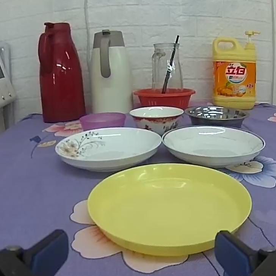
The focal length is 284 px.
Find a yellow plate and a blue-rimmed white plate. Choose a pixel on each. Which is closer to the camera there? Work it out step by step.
Yellow plate: pixel (170, 208), depth ~ 32.2 cm
Blue-rimmed white plate: pixel (213, 145), depth ~ 50.7 cm
Depths: 32.2 < 50.7
Closer to the camera: yellow plate
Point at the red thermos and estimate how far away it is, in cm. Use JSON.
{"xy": [60, 72], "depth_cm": 76.2}
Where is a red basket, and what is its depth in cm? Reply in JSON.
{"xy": [164, 95], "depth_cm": 76.7}
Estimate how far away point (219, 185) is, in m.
0.350
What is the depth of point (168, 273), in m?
0.226
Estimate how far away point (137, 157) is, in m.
0.408
